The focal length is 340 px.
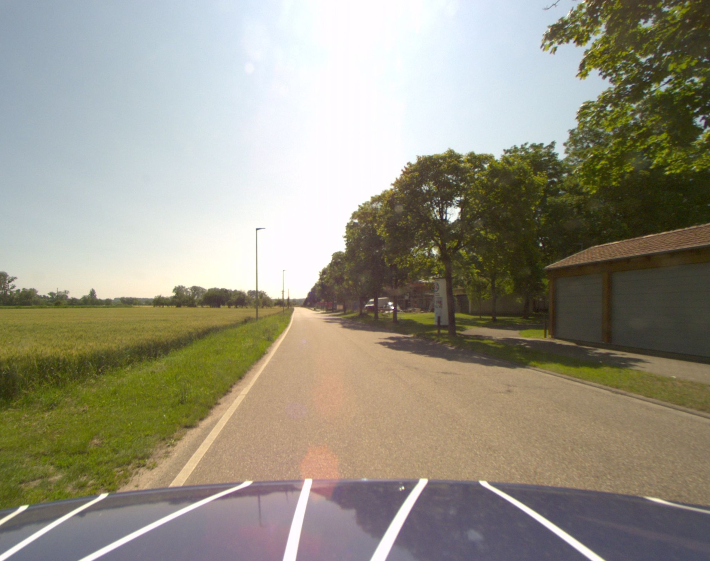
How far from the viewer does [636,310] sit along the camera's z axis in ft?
41.9

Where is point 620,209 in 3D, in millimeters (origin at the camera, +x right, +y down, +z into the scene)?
(17603, -4629, 26425)

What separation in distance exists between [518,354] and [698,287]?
4.81 meters

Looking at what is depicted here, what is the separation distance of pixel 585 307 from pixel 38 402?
17240mm

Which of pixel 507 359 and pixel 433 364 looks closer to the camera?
pixel 433 364

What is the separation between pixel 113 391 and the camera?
5.62 metres

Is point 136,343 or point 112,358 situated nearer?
point 112,358

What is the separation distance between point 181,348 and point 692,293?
51.1ft

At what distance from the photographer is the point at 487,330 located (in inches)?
891

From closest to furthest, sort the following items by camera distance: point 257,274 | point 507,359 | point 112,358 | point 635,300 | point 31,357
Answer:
point 31,357
point 112,358
point 507,359
point 635,300
point 257,274

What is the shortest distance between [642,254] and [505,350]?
17.4 feet

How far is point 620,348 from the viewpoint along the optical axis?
13.2m

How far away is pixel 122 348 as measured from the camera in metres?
7.83

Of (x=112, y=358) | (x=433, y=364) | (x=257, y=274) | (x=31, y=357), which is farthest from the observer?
(x=257, y=274)

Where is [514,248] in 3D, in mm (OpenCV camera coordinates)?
(6215, -1222, 14925)

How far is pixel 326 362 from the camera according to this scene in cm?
951

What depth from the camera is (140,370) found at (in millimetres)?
7928

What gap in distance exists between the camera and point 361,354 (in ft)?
36.7

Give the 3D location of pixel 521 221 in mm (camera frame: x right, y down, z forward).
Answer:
(7167, -2524, 16636)

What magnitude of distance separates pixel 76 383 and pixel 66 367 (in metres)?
0.41

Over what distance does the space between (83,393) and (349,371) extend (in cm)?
562

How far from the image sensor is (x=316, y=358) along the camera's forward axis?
10259 millimetres

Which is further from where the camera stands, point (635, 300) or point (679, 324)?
point (635, 300)
